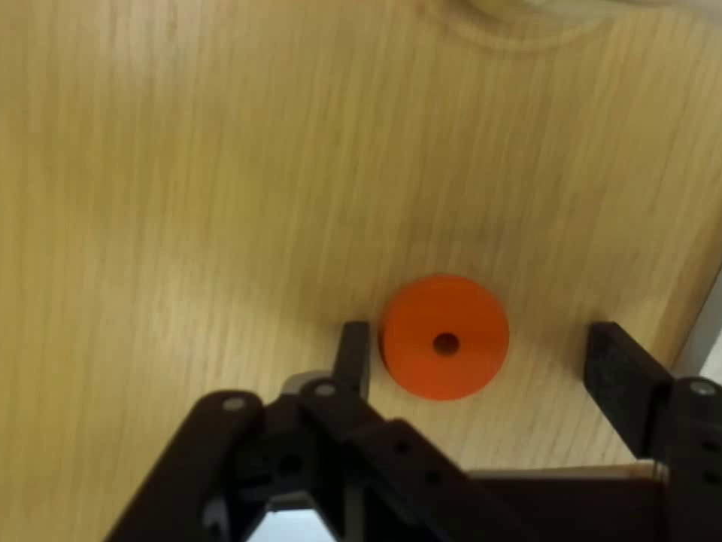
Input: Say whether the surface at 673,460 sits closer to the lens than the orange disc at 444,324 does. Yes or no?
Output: Yes.
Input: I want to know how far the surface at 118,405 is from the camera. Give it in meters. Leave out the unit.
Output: 0.167
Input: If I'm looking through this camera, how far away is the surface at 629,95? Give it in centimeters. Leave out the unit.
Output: 14.4
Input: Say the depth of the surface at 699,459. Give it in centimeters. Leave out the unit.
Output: 8.9
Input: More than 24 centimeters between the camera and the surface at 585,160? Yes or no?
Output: No.
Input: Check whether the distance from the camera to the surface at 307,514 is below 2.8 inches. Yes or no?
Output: No.
